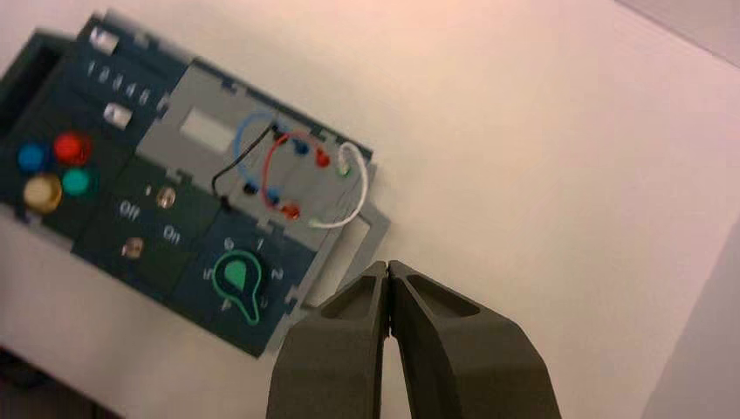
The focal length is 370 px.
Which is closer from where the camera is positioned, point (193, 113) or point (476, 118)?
point (193, 113)

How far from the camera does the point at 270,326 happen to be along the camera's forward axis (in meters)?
0.334

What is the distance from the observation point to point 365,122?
444 millimetres

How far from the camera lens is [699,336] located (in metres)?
0.430

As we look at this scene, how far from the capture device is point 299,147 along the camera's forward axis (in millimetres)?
348

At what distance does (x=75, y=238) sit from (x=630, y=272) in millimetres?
590

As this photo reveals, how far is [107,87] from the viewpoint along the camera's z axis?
0.352 meters

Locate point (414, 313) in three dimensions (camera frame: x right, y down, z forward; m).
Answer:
(0.013, 0.027, 0.097)

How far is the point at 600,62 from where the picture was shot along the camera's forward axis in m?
0.462

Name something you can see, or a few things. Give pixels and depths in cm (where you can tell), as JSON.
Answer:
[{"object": "blue wire", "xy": [238, 143]}, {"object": "green knob", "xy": [237, 278], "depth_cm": 31.7}, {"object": "white wire", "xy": [364, 185]}, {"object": "red wire", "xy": [265, 174]}]

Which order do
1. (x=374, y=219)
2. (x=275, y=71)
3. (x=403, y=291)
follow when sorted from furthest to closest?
(x=275, y=71) > (x=374, y=219) > (x=403, y=291)

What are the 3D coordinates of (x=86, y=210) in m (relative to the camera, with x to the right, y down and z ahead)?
(-0.256, -0.001, 0.340)

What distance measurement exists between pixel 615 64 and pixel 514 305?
329 mm

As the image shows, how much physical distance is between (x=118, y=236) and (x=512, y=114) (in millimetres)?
446

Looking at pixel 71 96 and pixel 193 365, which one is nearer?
pixel 71 96

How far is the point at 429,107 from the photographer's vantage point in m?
0.449

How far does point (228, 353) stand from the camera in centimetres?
41.1

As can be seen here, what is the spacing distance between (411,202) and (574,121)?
22.7 centimetres
